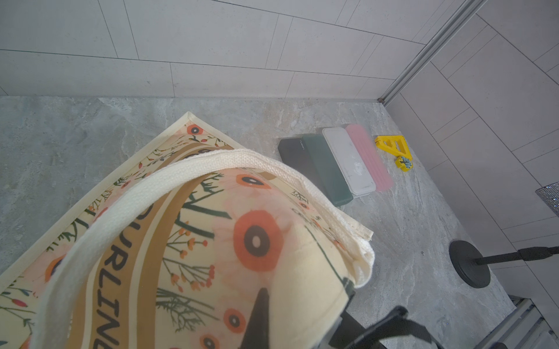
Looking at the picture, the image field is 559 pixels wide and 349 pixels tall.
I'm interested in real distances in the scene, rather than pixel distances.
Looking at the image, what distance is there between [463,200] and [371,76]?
1.608 feet

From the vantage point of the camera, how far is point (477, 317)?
0.469m

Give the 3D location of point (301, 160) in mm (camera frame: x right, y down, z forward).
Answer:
(73, -50, 495)

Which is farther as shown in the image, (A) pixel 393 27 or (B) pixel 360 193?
(A) pixel 393 27

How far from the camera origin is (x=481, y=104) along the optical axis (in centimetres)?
56.8

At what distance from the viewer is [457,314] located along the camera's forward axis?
45.5 centimetres

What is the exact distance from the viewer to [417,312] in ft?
1.398

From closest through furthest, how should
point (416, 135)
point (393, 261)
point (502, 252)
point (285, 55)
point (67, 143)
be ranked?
point (67, 143) < point (393, 261) < point (285, 55) < point (502, 252) < point (416, 135)

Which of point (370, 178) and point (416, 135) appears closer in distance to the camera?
point (370, 178)

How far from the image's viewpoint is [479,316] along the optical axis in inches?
18.61

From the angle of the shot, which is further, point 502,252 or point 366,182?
point 502,252

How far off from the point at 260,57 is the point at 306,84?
0.180m

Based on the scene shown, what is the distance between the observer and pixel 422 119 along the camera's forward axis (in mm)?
699

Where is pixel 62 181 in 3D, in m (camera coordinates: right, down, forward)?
(-0.359, -0.002, 0.332)

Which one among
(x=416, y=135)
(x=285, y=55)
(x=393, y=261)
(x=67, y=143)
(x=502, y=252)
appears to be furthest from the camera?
(x=416, y=135)

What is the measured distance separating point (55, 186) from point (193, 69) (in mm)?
339

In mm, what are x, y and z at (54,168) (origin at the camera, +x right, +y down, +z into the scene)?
(-379, -22, 337)

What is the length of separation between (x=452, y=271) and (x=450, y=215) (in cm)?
17.4

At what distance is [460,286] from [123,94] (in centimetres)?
93.5

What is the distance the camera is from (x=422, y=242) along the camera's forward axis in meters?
0.518

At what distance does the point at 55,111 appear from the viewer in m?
0.382

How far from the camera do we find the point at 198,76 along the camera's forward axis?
478 mm

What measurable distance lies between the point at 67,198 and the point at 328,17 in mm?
635
